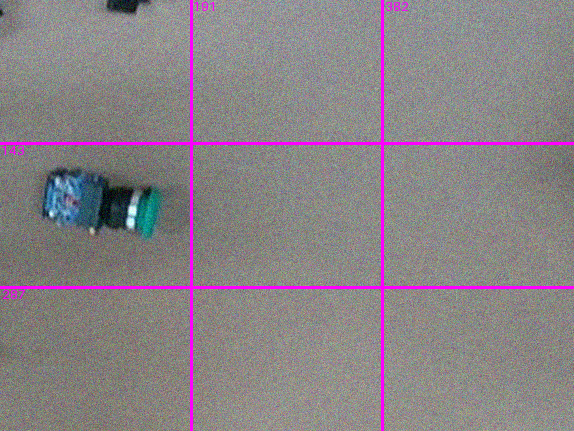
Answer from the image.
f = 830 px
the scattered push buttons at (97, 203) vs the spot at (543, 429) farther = spot at (543, 429)
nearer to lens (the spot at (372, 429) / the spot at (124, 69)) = spot at (124, 69)
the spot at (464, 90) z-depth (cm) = 59.1
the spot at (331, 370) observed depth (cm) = 64.9
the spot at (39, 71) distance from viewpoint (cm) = 56.8
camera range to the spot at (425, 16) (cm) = 57.5
